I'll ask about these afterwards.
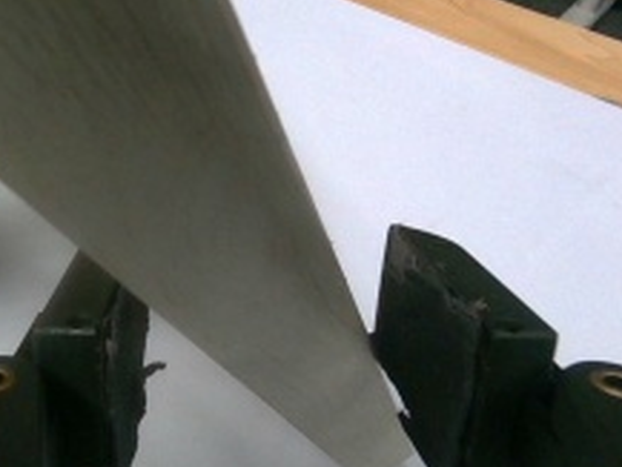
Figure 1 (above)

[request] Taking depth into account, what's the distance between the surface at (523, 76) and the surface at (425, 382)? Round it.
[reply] 28cm
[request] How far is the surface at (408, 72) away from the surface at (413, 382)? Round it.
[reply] 26cm
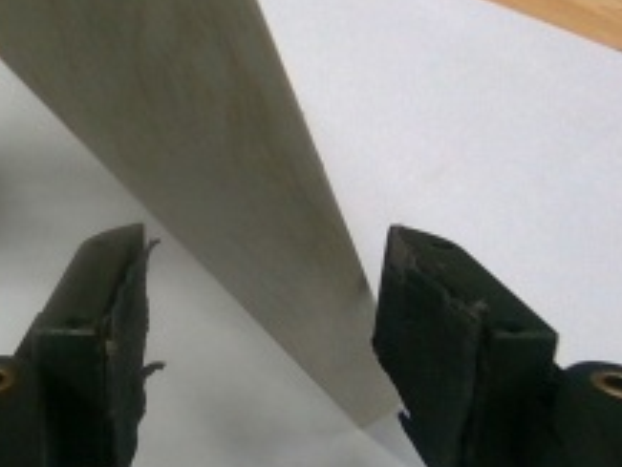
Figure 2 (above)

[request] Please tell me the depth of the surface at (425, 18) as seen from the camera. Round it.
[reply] 33cm
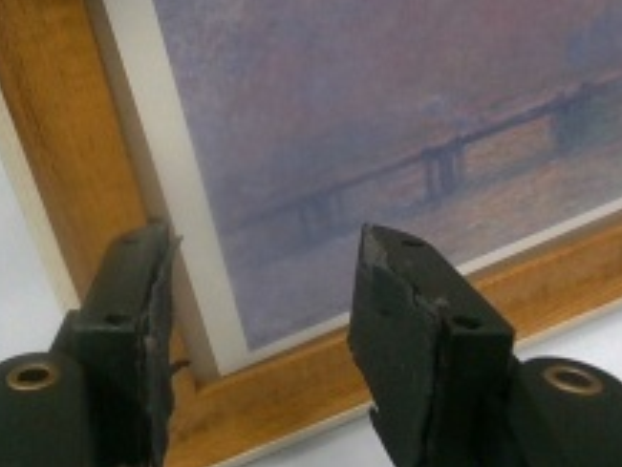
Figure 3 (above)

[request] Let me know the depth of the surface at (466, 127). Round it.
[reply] 17cm
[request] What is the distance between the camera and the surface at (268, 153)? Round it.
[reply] 14cm
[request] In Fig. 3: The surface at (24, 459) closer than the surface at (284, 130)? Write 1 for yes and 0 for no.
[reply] 1
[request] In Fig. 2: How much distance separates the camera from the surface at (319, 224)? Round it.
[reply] 10cm
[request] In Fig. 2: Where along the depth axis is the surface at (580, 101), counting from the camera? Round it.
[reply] 30cm
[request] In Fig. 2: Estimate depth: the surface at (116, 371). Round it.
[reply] 7cm
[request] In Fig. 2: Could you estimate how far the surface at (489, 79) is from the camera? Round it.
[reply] 30cm
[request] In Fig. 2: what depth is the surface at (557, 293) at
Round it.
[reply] 23cm
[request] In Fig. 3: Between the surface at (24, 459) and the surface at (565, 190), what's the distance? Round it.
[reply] 18cm
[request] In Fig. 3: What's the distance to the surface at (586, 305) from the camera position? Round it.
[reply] 22cm
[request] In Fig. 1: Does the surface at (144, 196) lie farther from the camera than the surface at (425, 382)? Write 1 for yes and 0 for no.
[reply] 0
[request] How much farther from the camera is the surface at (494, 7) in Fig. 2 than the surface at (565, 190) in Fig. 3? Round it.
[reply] 14cm
